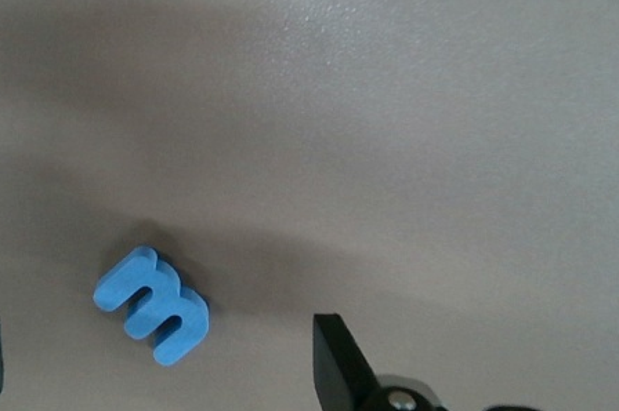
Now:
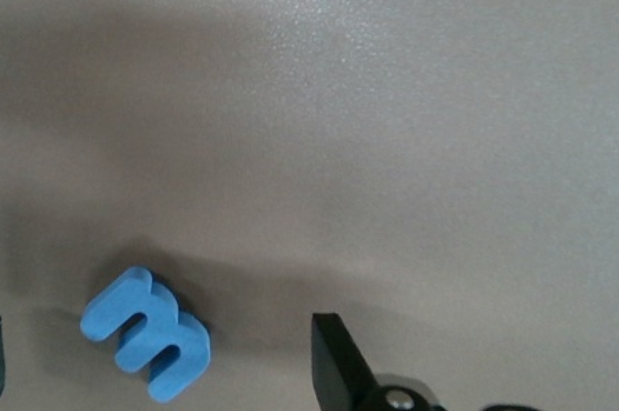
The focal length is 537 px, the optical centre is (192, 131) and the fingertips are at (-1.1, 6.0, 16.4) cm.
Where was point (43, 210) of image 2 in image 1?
[59, 190]
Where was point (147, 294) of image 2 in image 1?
[152, 270]
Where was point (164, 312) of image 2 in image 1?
[167, 286]
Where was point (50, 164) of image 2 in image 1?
[65, 147]
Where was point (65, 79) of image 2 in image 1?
[79, 65]
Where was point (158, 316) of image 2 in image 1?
[162, 289]
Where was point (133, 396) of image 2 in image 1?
[140, 359]
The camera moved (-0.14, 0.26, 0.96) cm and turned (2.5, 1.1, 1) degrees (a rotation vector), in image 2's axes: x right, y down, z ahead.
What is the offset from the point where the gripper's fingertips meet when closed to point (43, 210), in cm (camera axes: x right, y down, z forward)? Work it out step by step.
Match in image 1: (59, 190)
Lens distortion: small
With the camera's turn undone = (59, 190) rotated by (-2.5, -1.1, -1) degrees = (48, 217)
Parallax in y = 217 − 210 = 7 px, too small to triangulate
Estimated depth ≈ 15.1 cm
Right of the camera = (x − centre x) × depth ÷ focal length = (43 − 192) × 15.1 ÷ 537 = -4.2 cm
Down from the camera = (y − centre y) × depth ÷ focal length = (210 − 131) × 15.1 ÷ 537 = 2.2 cm
From the fingertips = (right, down, depth) − fingertips = (-4.2, 2.2, 15.1) − (-1.1, 6.0, 16.4) = (-3.1, -3.8, -1.3) cm
Between the fingers? no
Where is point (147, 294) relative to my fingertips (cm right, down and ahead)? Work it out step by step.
Match in image 1: (152, 270)
Lens distortion: small
With the camera's turn undone = (152, 270) rotated by (-2.5, -1.1, -1) degrees = (144, 296)
Parallax in x = 144 − 147 = -3 px, too small to triangulate
Estimated depth ≈ 14.9 cm
Right of the camera = (x − centre x) × depth ÷ focal length = (147 − 192) × 14.9 ÷ 537 = -1.2 cm
Down from the camera = (y − centre y) × depth ÷ focal length = (294 − 131) × 14.9 ÷ 537 = 4.5 cm
From the fingertips = (right, down, depth) − fingertips = (-1.2, 4.5, 14.9) − (-1.1, 6.0, 16.4) = (-0.1, -1.5, -1.5) cm
Between the fingers? maybe
